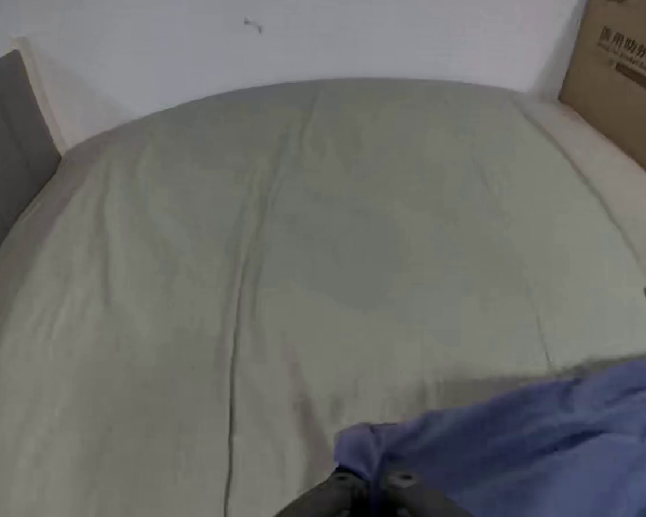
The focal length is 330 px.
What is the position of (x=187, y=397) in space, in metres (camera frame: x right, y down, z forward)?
(-0.110, 0.102, 0.226)

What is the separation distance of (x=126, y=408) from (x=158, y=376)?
0.130ft

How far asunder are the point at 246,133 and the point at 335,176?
0.228 m

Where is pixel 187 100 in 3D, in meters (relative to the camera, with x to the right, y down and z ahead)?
(-0.361, -0.428, 0.771)

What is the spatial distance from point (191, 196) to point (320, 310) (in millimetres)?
264

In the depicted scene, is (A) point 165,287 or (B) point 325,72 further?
(B) point 325,72

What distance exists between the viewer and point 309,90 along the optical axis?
0.716 m

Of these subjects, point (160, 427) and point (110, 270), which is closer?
point (160, 427)

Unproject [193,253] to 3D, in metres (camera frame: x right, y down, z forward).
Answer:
(-0.140, -0.010, 0.341)

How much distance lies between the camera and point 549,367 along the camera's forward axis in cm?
21.6

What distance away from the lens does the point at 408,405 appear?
0.209m

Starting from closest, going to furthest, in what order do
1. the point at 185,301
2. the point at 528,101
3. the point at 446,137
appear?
the point at 185,301 → the point at 446,137 → the point at 528,101

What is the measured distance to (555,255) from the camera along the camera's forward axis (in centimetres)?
30.7

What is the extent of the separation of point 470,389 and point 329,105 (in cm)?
59.1

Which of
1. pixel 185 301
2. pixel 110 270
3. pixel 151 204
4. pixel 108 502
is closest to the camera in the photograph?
pixel 108 502

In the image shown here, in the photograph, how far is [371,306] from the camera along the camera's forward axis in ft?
0.897

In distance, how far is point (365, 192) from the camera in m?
0.392

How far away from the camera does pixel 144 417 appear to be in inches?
8.50

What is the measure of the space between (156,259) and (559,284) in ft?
1.429

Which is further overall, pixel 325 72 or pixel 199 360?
pixel 325 72

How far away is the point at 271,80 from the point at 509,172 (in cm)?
62.9

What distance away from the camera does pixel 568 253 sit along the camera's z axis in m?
0.310

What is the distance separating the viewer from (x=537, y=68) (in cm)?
76.7
